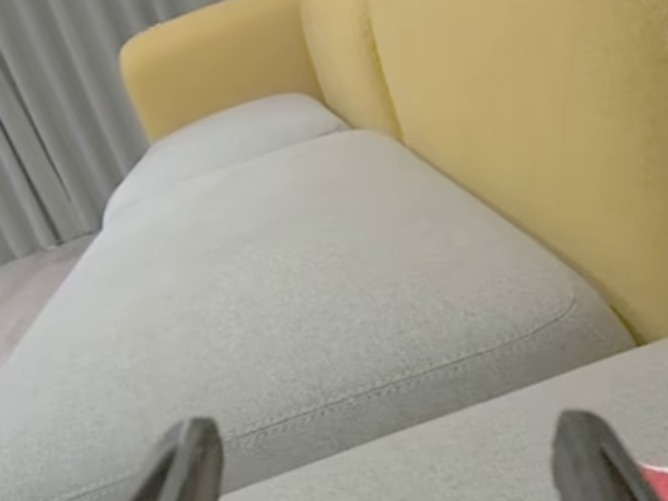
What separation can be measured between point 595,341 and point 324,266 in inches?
9.86

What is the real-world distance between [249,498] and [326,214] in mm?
517

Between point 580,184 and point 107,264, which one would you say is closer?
point 580,184

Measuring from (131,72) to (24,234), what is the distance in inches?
46.29

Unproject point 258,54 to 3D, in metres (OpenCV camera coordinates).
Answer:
(-0.234, -0.606, 2.719)

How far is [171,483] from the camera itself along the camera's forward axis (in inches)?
3.68

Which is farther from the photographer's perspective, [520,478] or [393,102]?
[393,102]

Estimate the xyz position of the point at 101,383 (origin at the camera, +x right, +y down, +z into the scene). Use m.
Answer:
(-0.178, 0.103, 0.633)

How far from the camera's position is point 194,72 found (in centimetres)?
275.4

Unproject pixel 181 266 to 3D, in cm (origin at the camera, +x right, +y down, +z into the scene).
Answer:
(-15.5, 1.8, 85.3)

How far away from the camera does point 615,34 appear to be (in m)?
0.525

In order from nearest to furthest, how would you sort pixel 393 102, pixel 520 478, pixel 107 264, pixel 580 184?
pixel 520 478 → pixel 580 184 → pixel 107 264 → pixel 393 102

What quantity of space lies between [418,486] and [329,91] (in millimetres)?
2043

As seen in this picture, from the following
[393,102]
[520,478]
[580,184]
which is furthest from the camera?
[393,102]

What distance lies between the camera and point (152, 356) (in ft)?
2.127

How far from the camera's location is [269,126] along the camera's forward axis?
200.0 centimetres

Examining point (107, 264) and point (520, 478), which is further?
point (107, 264)

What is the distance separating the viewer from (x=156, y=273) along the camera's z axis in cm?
87.0

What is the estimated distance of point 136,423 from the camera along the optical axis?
570 millimetres

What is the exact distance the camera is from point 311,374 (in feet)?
1.837

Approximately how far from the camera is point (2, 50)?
11.371ft

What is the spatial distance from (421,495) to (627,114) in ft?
1.050

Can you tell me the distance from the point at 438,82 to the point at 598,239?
1.666 ft
